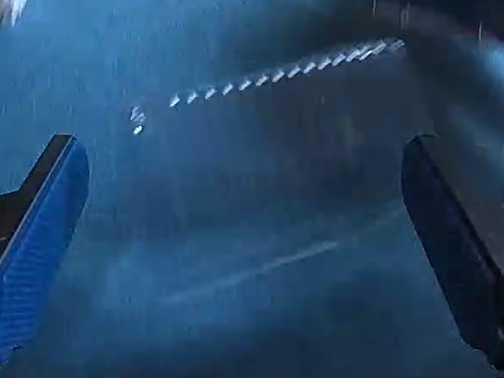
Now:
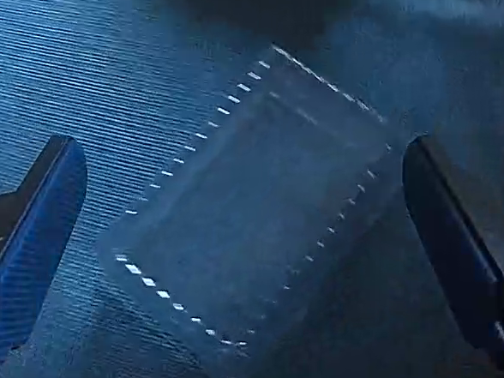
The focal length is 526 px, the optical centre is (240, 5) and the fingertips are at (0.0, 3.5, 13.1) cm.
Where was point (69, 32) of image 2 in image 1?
[191, 22]
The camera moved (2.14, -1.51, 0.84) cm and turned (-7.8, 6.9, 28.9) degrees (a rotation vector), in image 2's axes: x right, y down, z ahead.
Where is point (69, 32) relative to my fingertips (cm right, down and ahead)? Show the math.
In image 1: (191, 22)
Lens distortion: too large to triangulate
Depth by eye ≈ 18.5 cm
Right of the camera ≈ -6.3 cm
Down from the camera ≈ 1.0 cm
Offset = (right, down, depth) − fingertips = (-6.3, 1.0, 18.5) − (0.0, 3.5, 13.1) = (-6.3, -2.5, 5.4) cm
Between the fingers? no
